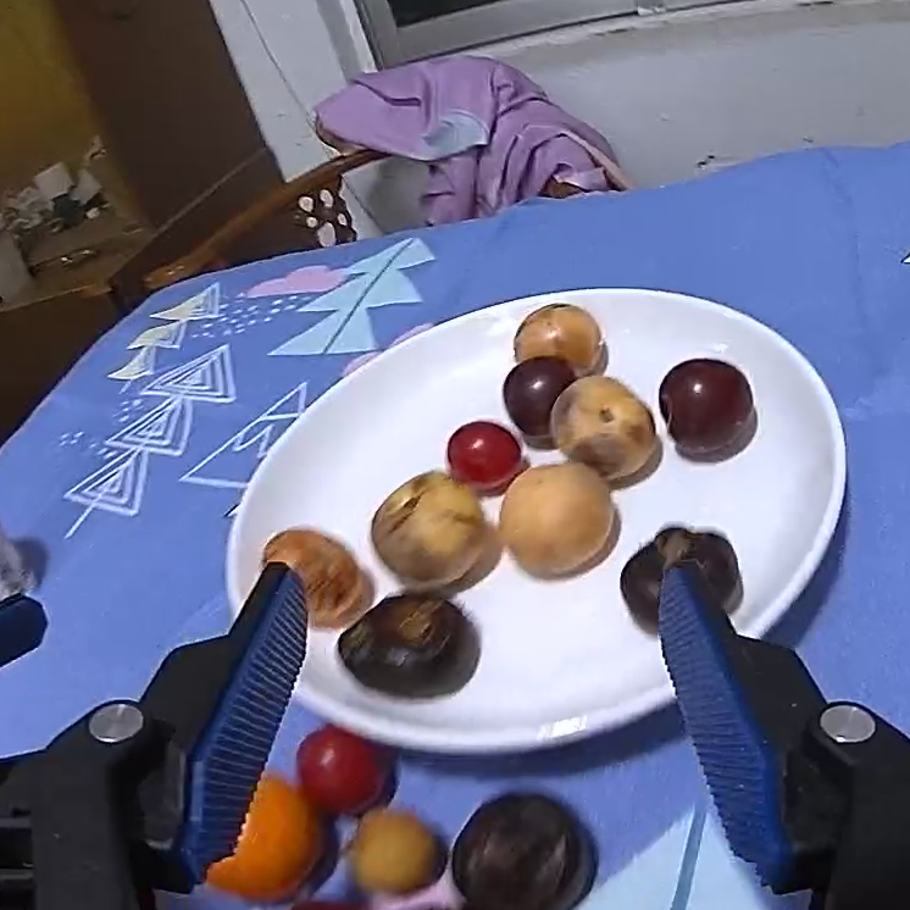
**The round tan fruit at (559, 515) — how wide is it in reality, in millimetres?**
roughly 43 millimetres

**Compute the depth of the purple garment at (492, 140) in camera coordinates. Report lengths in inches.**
roughly 40.8 inches

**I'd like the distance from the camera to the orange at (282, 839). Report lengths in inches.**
roughly 7.7 inches

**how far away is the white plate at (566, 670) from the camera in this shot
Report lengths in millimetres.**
roughly 248 millimetres

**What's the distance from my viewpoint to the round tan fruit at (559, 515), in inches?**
roughly 10.7 inches

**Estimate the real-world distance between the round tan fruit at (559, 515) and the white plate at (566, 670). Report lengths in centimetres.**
roughly 5.7 centimetres

